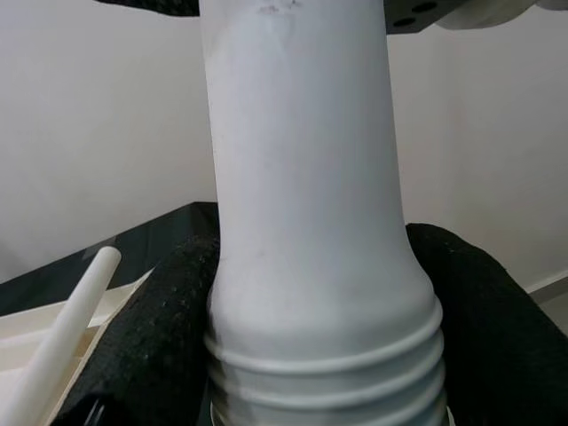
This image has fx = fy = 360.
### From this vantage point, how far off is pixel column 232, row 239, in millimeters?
68mm

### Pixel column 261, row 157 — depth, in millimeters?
63mm

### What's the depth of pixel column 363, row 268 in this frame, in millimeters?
62mm

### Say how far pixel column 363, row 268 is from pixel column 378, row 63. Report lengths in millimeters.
38mm

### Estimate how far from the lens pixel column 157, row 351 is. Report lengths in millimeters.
59mm

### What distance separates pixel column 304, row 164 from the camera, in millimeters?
61mm

